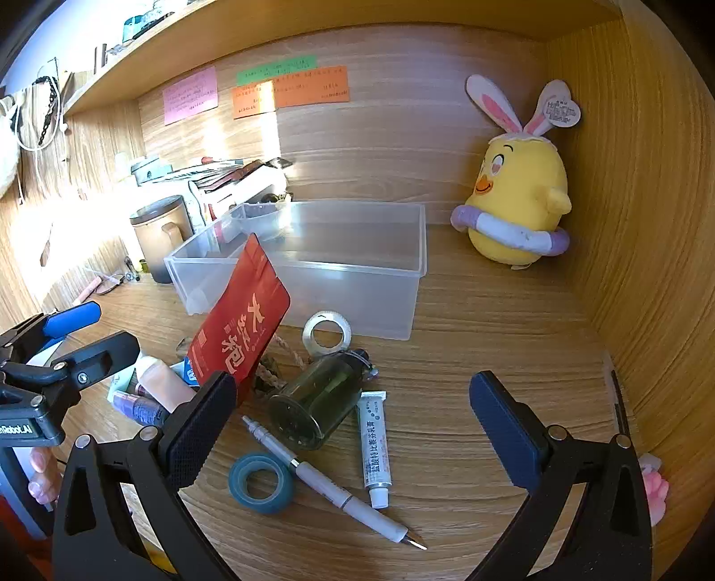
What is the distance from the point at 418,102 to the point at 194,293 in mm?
399

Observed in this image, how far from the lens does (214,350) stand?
6.50 inches

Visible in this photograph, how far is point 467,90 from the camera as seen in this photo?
29.9 cm

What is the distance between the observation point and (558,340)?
8.46 inches

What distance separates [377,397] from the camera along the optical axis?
7.29 inches

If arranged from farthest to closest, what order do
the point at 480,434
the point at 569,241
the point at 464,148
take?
1. the point at 464,148
2. the point at 569,241
3. the point at 480,434

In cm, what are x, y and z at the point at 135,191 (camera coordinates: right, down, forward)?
(-34.7, -16.8, 31.5)

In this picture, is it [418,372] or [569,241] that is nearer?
[418,372]

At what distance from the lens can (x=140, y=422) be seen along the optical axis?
150 millimetres

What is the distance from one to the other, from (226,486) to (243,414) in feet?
0.199

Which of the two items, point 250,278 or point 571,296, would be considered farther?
point 571,296

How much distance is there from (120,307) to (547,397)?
0.532 meters

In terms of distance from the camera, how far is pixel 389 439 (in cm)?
16.6

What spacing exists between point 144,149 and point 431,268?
2.114 ft

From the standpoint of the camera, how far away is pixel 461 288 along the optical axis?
29.6cm

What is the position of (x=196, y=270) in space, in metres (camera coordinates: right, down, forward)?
(-0.154, -0.026, 0.240)

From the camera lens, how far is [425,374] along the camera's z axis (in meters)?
0.207
